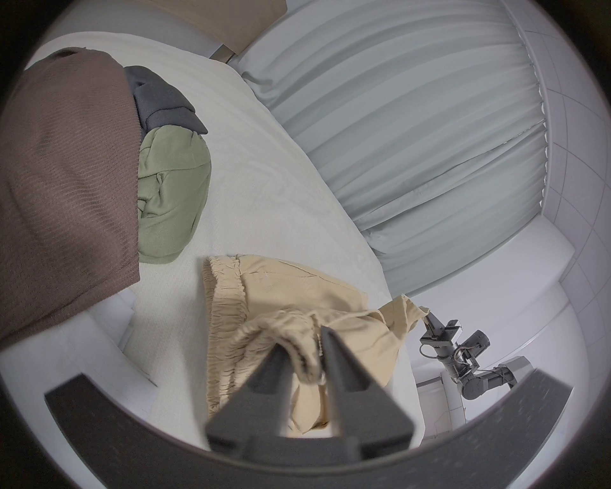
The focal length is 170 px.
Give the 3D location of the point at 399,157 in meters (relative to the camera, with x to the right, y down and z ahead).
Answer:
(0.636, -0.587, 0.941)

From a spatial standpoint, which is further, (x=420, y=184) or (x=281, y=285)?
(x=420, y=184)

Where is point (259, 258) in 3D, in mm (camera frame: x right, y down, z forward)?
(-49, 15, 176)

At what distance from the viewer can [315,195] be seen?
2.060 feet

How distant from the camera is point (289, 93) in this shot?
735mm

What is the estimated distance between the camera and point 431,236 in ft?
4.318

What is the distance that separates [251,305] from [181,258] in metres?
0.075

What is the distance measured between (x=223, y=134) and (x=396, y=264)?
5.896ft

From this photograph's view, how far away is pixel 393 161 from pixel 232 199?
114.1cm

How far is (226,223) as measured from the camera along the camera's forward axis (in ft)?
0.602

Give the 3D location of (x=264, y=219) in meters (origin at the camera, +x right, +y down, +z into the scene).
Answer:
(-0.063, -0.039, 0.253)

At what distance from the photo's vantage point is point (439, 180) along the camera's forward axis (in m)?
0.974

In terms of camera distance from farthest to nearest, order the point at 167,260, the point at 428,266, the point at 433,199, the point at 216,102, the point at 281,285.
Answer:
the point at 428,266 > the point at 433,199 > the point at 216,102 > the point at 281,285 > the point at 167,260

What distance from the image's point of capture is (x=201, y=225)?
0.502 ft

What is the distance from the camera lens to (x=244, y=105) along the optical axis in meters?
0.430

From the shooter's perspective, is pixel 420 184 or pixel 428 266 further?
pixel 428 266

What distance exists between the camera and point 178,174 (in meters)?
0.110

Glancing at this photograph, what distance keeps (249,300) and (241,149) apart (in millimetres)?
294

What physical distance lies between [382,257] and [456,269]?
113.2cm

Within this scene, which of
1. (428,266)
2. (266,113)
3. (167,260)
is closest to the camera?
(167,260)

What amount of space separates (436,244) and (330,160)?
1.329m

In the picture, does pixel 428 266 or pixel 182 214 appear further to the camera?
pixel 428 266

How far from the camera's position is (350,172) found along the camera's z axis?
1049 mm
